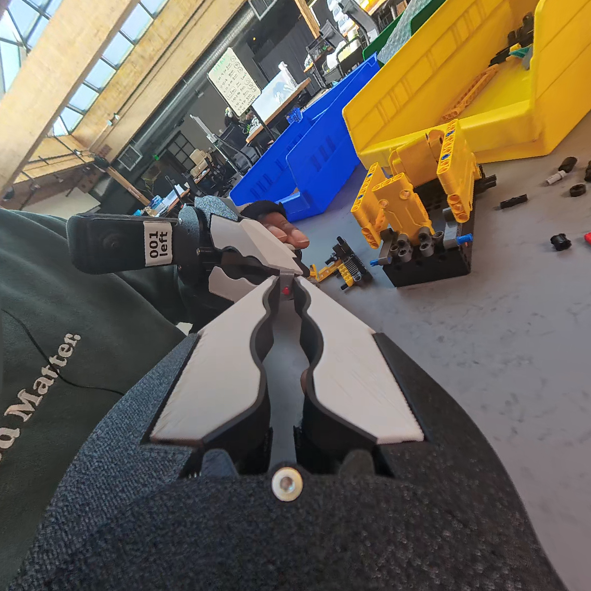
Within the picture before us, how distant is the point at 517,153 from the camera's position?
239mm

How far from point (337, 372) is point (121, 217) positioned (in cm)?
22.0

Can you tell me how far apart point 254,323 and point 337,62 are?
2.614m

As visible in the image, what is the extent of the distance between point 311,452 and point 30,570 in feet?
0.515

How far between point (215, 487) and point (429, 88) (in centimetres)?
48.6

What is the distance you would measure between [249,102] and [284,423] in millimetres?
2346

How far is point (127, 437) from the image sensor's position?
6.1cm

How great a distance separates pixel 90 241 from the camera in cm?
19.8

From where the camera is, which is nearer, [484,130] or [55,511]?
[55,511]

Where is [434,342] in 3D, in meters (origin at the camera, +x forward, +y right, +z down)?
(0.183, 0.091, 0.032)

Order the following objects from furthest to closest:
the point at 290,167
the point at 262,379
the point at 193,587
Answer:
1. the point at 290,167
2. the point at 262,379
3. the point at 193,587

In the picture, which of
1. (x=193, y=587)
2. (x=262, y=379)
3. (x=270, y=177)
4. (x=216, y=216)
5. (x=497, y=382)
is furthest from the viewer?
(x=270, y=177)

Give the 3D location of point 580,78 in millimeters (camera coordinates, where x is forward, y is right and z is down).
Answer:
(207, 202, -153)

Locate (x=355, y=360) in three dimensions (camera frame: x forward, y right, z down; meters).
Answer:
(0.084, 0.018, 0.020)

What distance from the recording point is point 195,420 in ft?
0.213

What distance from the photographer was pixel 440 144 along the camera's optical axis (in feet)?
0.738

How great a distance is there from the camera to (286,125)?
264.7 centimetres

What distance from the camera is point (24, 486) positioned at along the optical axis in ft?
0.598

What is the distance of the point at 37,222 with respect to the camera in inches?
13.02

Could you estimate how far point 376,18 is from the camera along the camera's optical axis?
9.965 feet

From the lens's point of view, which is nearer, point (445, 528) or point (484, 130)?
point (445, 528)

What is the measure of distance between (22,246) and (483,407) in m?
0.433

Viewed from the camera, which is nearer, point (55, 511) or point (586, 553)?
point (55, 511)
